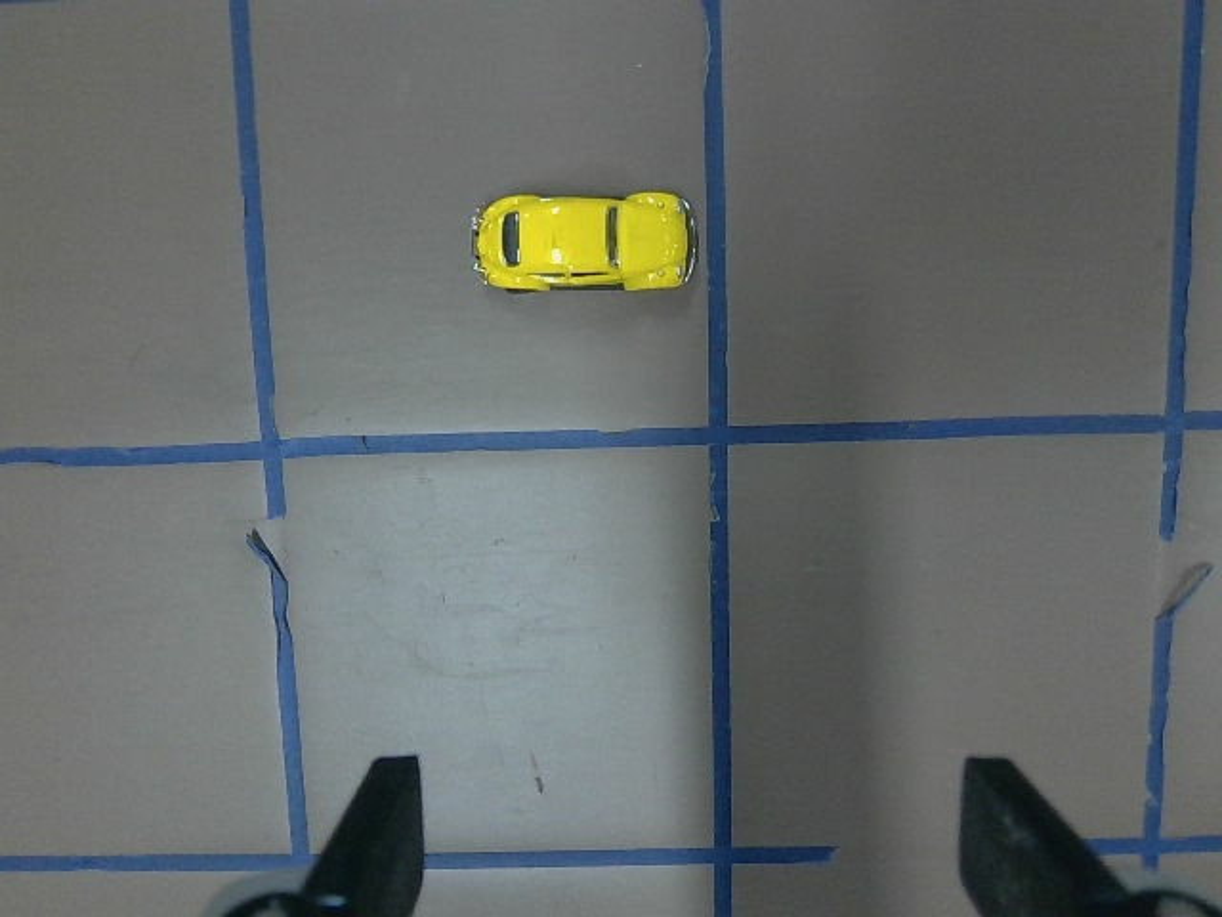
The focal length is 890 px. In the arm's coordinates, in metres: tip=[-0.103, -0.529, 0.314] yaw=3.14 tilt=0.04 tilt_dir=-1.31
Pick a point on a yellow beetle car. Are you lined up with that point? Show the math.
Yellow beetle car: pixel (531, 243)
Where the gripper would land: (650, 525)
Gap right in the image ≈ -0.056 m
Gap up in the image ≈ 0.145 m
Image right, in the arm's axes = (cos(yaw), sin(yaw)) = (cos(3.14), sin(3.14)) = (-1.000, 0.002)
Image up, in the arm's axes = (-sin(yaw), cos(yaw)) = (-0.002, -1.000)
Move = gap right * image right + gap up * image up = -0.056 * (-1.000, 0.002) + 0.145 * (-0.002, -1.000) = (0.056, -0.145) m
Target = tip + move = (-0.103, -0.529) + (0.056, -0.145) = (-0.047, -0.674) m
Distance to move = sqrt(0.056^2 + (-0.145)^2) = 0.155 m
Lined up (within 0.02 m)? 0.155 >= 0.02, so no
